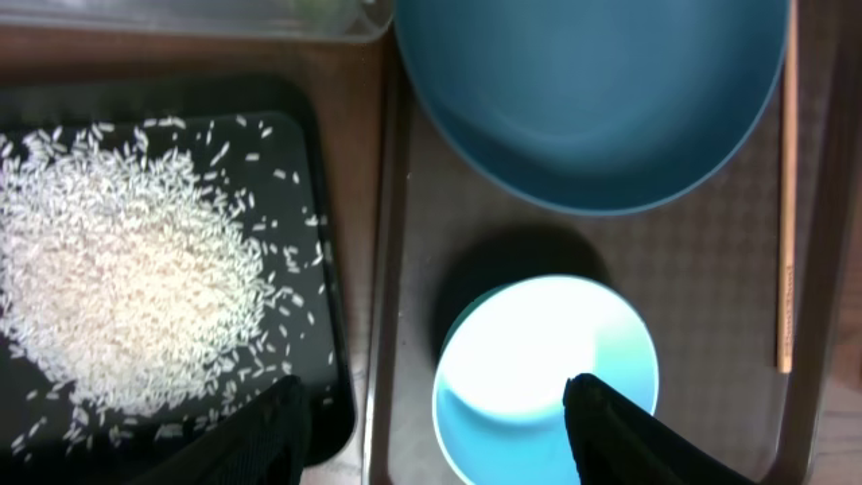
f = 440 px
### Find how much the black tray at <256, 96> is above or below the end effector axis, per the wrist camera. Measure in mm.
It's 41 millimetres up.

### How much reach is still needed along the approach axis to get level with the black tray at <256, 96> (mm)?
Still 165 millimetres.

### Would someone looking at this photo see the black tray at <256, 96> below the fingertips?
No.

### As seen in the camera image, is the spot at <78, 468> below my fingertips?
Yes.

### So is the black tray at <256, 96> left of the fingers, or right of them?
Pretty sure it's left.

